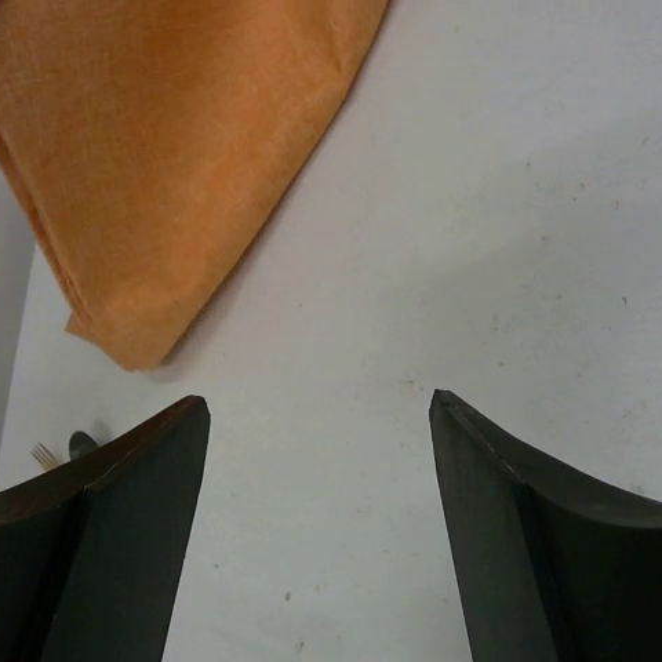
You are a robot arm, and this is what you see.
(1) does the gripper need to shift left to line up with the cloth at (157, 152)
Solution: yes
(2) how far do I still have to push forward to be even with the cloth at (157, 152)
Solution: 9.9 in
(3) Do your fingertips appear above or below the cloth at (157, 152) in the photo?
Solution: below
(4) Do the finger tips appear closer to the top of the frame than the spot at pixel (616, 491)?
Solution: yes
